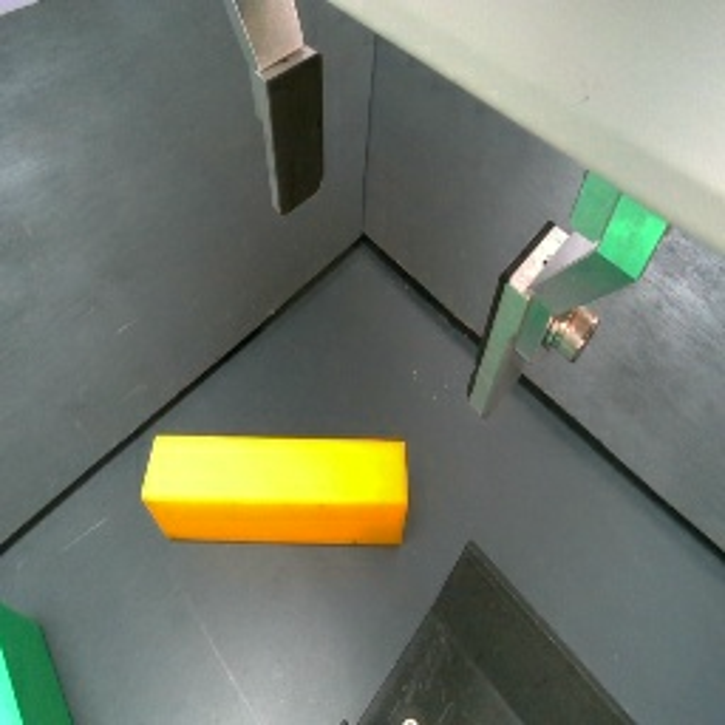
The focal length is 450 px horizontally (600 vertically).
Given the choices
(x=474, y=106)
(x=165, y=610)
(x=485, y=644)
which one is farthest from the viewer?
(x=474, y=106)

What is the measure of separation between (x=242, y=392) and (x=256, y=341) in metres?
0.038

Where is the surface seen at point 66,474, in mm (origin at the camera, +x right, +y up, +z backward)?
(-192, -55, -293)

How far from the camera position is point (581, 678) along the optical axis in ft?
0.714

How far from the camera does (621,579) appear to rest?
0.906ft

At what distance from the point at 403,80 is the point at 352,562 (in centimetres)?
30.6

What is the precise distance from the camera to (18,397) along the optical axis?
27.8 centimetres

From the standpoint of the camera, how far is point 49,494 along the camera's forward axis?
28.9cm

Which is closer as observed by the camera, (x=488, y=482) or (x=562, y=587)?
(x=562, y=587)

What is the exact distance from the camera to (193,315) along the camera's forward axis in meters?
0.333

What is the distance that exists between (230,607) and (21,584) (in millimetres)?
132

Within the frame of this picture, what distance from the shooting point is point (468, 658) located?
0.248m

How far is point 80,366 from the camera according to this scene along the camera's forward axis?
296 mm

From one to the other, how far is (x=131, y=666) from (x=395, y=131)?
0.359 meters

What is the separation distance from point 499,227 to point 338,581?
23.2cm

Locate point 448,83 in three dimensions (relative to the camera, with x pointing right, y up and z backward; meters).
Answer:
(0.079, 0.176, -0.367)

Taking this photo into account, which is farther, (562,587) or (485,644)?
(562,587)

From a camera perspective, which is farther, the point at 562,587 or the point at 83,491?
the point at 83,491

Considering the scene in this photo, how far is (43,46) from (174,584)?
0.877 feet

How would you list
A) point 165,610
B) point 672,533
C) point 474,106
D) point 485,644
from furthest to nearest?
point 474,106 > point 672,533 > point 165,610 > point 485,644

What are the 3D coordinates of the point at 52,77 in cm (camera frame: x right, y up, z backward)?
(-19.3, 13.8, -28.1)

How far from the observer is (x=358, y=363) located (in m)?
0.352

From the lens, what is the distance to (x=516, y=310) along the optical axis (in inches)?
4.43
